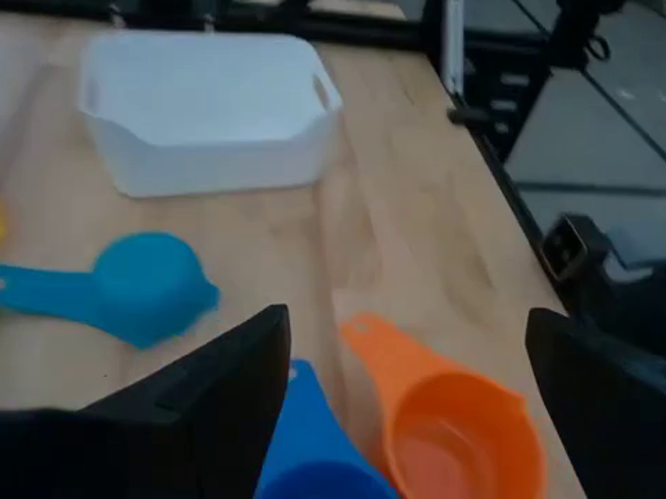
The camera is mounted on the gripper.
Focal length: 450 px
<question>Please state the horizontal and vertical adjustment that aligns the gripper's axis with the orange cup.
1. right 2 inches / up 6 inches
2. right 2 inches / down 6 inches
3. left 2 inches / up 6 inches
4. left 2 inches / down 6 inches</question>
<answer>2.</answer>
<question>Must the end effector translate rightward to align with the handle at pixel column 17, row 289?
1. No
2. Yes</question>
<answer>1.</answer>
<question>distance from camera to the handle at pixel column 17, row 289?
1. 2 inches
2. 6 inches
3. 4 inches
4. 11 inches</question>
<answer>4.</answer>
